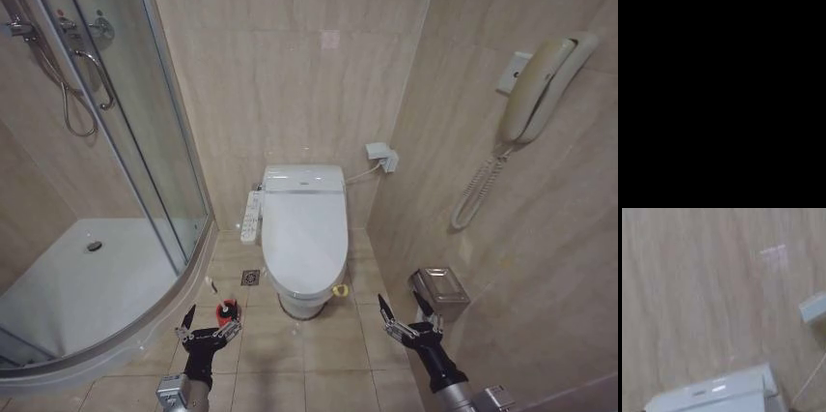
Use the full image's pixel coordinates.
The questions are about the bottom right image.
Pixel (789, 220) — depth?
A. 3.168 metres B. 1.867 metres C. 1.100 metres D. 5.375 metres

C. 1.100 metres

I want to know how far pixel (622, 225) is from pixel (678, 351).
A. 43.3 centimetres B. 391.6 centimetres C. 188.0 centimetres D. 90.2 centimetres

A. 43.3 centimetres

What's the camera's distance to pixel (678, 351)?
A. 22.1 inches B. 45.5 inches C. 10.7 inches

B. 45.5 inches

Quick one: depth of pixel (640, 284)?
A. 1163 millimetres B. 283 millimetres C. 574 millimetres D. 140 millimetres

A. 1163 millimetres

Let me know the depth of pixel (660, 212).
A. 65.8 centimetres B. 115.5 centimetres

B. 115.5 centimetres

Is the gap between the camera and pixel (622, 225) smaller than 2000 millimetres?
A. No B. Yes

B. Yes

